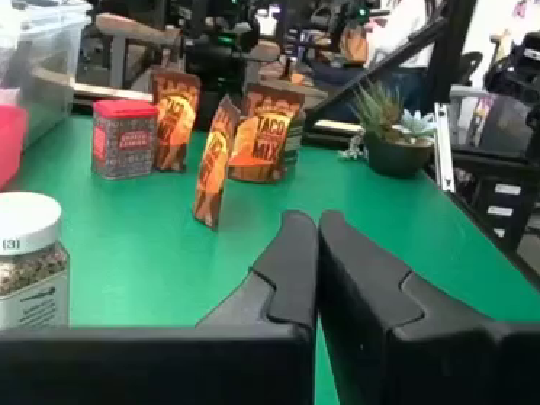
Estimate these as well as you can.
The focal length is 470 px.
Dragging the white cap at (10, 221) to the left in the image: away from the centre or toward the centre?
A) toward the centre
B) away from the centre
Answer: B) away from the centre
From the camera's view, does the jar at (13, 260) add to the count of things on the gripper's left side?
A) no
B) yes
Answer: B) yes
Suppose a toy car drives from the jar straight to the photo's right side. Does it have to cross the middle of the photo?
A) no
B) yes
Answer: B) yes
